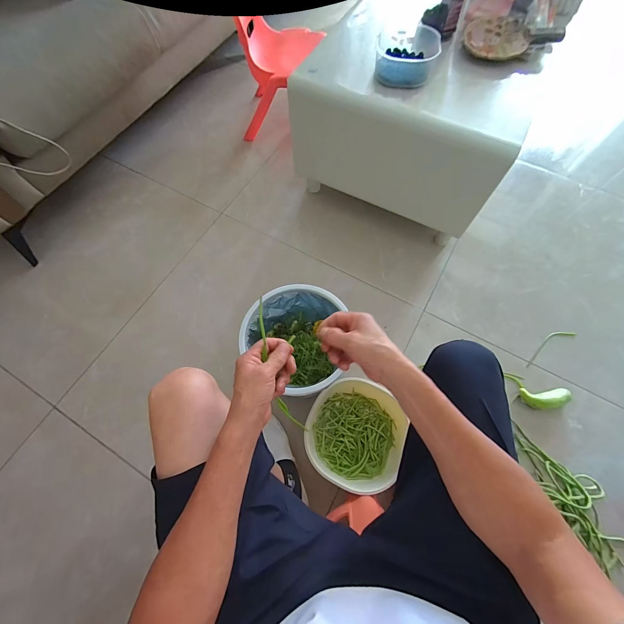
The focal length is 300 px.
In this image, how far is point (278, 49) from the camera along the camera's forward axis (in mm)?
1051

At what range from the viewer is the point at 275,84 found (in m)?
1.006

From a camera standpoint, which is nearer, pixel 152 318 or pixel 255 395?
pixel 255 395

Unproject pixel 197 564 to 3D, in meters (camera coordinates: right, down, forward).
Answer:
(-0.122, 0.269, 0.320)

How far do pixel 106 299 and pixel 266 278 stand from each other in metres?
0.519

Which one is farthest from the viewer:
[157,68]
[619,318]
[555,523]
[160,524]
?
[157,68]

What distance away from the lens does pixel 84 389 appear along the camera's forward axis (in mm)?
866

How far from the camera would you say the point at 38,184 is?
35.43 inches

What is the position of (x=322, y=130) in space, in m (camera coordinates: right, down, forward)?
(0.032, -0.525, 0.868)

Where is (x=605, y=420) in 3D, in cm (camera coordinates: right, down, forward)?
(78.6, 28.9, 80.1)

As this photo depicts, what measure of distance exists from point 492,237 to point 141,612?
3.916ft

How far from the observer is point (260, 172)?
3.705 ft

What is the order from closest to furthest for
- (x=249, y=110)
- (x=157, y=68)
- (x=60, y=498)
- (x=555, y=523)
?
(x=555, y=523), (x=60, y=498), (x=157, y=68), (x=249, y=110)

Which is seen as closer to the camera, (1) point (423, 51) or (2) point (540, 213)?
(1) point (423, 51)

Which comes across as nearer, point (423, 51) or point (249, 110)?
point (423, 51)

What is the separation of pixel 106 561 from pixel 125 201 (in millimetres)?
1081

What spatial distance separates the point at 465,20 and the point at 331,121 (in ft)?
1.387

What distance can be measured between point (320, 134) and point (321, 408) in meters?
0.786

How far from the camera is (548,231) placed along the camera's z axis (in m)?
1.026

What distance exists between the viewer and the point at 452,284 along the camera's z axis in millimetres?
962

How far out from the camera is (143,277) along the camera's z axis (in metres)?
1.019

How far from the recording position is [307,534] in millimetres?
432

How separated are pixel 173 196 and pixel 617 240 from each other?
1.567 metres
